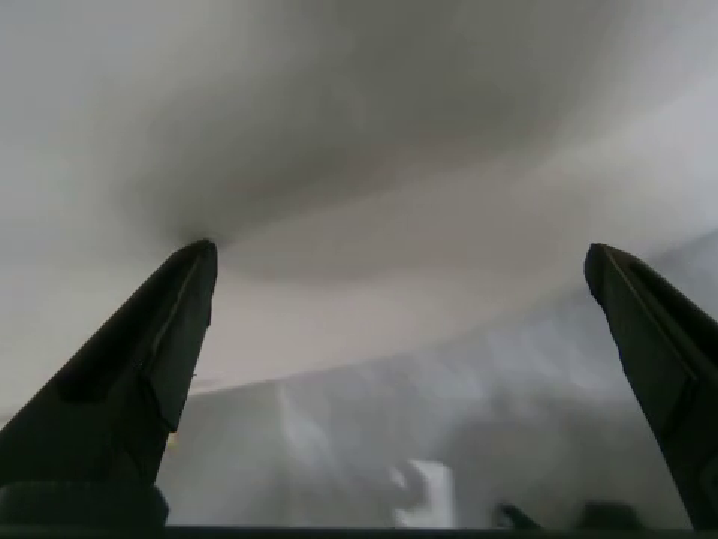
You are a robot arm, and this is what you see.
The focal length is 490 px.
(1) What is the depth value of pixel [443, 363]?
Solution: It's 78.9 cm away.
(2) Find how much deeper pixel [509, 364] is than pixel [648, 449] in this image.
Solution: Pixel [509, 364] is 11.8 cm farther back.
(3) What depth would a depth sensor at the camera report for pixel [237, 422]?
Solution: 88.1 cm or so.
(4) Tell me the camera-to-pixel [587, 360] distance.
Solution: I'd estimate 65.7 cm.
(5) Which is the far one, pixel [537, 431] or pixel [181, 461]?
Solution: It would be pixel [181, 461].
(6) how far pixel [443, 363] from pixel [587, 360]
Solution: About 21.9 cm, straight-line.
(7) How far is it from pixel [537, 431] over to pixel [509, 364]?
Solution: Somewhere around 10.1 cm.
